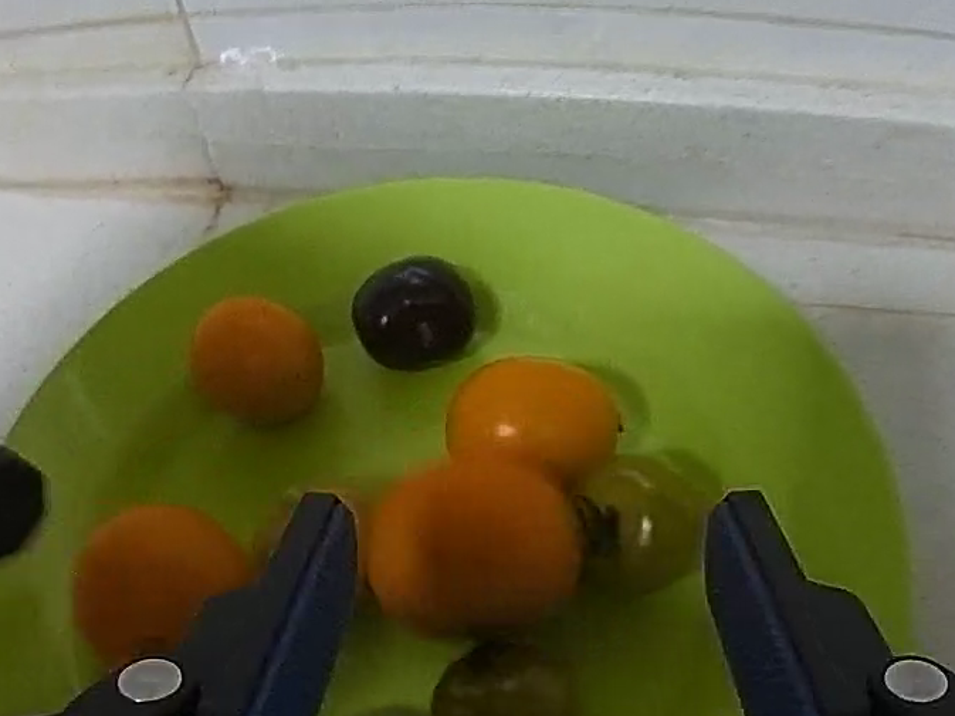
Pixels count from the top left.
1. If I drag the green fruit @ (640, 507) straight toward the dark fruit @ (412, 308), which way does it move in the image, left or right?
left
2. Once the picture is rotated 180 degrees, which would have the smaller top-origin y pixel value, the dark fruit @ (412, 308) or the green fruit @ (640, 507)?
the green fruit
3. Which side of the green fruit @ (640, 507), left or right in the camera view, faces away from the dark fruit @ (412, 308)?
right
